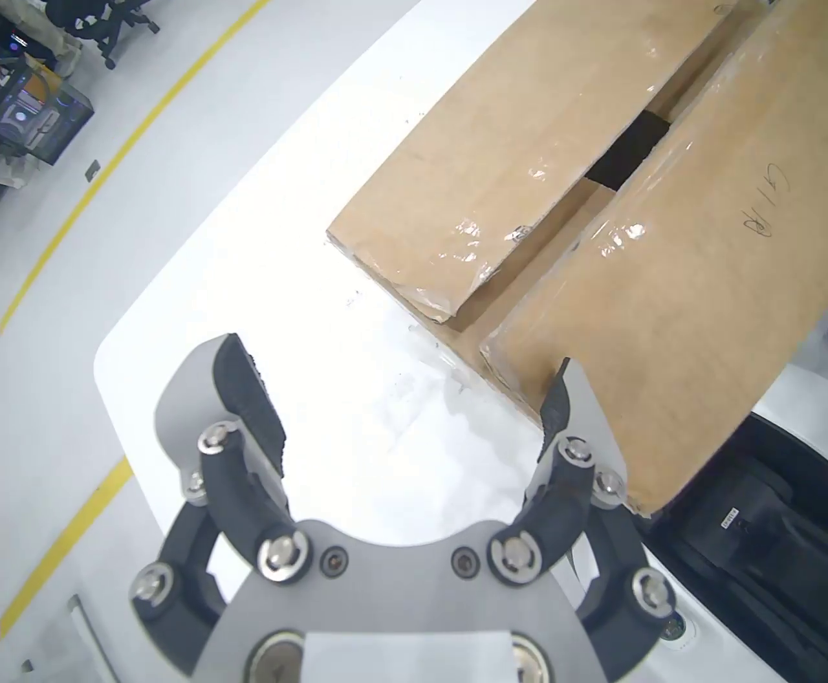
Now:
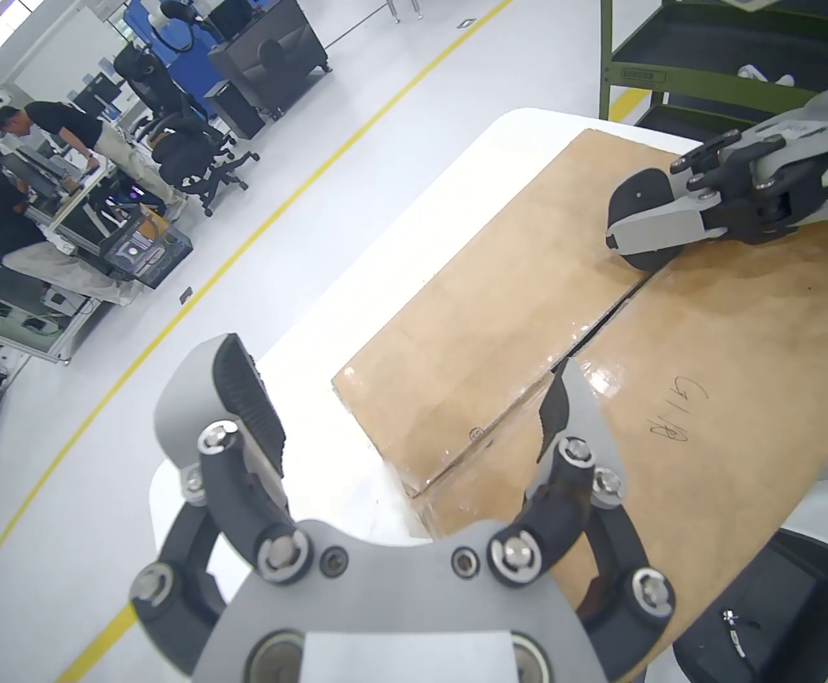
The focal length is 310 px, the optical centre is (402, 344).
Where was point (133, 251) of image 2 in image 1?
[21, 116]
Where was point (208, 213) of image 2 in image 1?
[110, 65]
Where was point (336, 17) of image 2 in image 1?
out of view
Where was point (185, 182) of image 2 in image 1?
[78, 25]
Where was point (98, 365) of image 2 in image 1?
[0, 261]
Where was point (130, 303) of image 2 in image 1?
[26, 185]
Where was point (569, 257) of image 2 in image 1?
[616, 56]
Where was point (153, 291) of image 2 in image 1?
[51, 168]
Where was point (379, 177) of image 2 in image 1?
[332, 21]
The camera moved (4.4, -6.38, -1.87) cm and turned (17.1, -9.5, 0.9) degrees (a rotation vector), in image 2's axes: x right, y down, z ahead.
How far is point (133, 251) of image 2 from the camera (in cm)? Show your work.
Match in image 1: (21, 116)
Lens distortion: too large to triangulate
Depth ≈ 212.8 cm
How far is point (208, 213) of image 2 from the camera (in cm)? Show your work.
Match in image 1: (110, 65)
Lens distortion: too large to triangulate
Depth ≈ 239.4 cm
